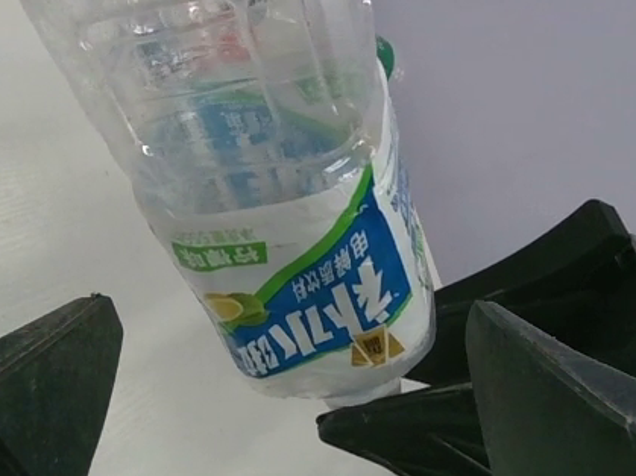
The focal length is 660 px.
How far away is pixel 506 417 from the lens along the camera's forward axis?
11.7cm

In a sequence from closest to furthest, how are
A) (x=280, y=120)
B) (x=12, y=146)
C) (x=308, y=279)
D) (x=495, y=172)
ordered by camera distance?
1. (x=280, y=120)
2. (x=308, y=279)
3. (x=12, y=146)
4. (x=495, y=172)

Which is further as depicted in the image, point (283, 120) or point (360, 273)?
point (360, 273)

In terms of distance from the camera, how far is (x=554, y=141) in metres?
0.694

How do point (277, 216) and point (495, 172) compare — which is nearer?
point (277, 216)

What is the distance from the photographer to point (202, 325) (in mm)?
474

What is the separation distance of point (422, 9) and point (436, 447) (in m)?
0.592

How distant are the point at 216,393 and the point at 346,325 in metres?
0.325

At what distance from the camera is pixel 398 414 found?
0.736 ft

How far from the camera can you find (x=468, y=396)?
0.723 ft

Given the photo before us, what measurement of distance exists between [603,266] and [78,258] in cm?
30.1

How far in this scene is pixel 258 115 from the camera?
0.137 meters

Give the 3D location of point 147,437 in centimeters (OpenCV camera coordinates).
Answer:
(-10.9, 12.7, 41.8)

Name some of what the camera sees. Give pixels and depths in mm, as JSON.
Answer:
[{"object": "bottle", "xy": [266, 156], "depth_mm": 140}]

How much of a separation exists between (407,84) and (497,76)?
0.104 meters

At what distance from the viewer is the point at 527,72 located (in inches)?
26.97

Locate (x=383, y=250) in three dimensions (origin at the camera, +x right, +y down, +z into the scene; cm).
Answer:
(1.6, 0.3, 15.8)

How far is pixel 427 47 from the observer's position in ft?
2.400
